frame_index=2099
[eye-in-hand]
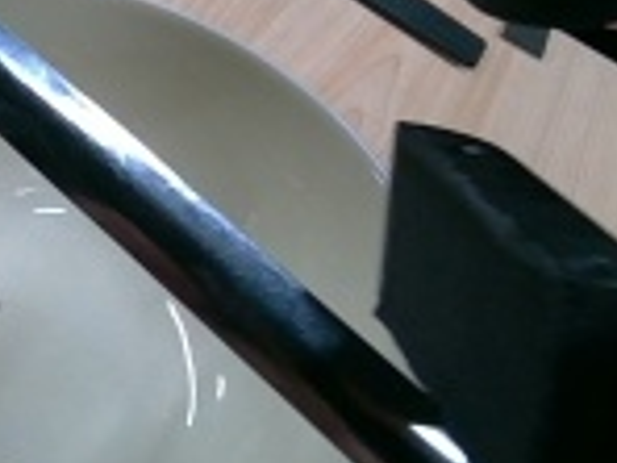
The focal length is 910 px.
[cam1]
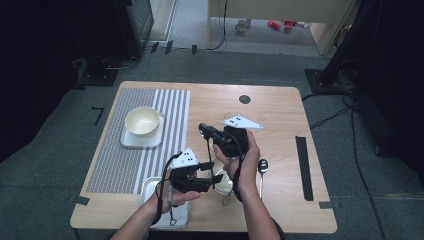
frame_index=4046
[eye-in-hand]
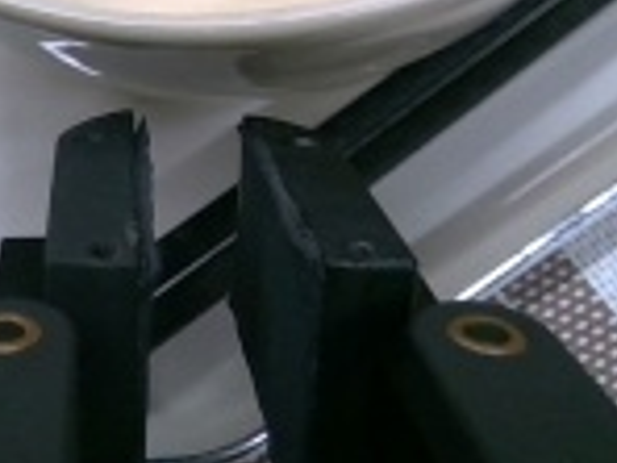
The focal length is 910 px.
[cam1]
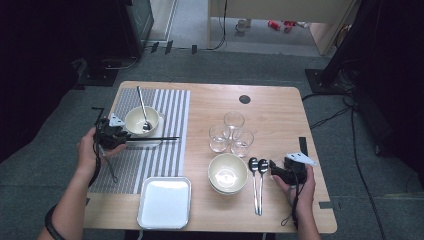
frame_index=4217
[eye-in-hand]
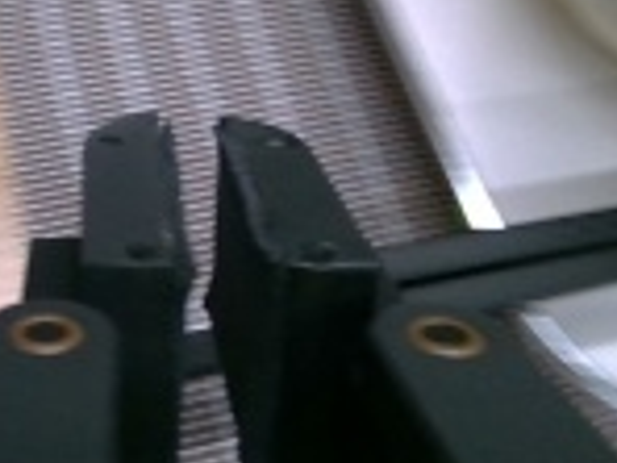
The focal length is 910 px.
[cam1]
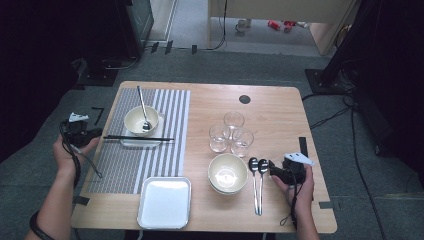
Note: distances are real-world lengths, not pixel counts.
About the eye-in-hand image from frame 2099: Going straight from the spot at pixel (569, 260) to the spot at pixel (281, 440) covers 118mm.
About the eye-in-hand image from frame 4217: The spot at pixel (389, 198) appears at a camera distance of 169mm.
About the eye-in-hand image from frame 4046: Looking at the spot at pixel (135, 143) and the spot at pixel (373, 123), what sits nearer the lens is the spot at pixel (135, 143).
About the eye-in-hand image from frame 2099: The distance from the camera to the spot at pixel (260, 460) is 181mm.
